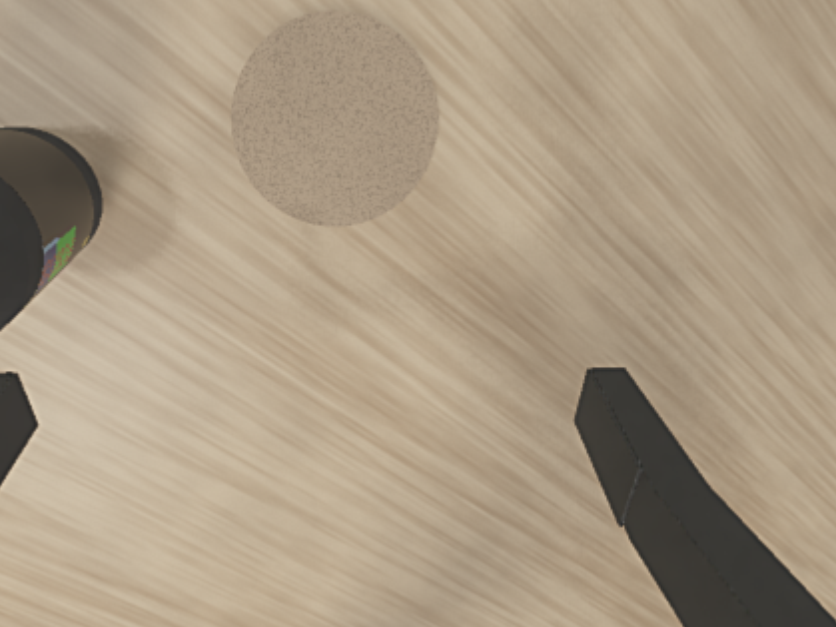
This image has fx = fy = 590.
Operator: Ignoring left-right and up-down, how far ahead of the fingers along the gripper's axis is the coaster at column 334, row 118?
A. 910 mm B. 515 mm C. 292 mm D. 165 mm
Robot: D. 165 mm
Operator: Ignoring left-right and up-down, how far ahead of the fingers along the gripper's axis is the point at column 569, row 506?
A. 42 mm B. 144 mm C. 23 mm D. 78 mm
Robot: B. 144 mm
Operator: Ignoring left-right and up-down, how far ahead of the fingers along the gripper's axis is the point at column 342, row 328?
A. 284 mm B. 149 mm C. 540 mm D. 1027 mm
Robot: B. 149 mm
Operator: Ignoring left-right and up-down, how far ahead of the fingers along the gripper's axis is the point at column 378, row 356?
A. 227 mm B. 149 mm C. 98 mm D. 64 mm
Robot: B. 149 mm
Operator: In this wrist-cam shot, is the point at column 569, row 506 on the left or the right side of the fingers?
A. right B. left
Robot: A. right
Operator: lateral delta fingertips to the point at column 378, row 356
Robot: 19 mm right
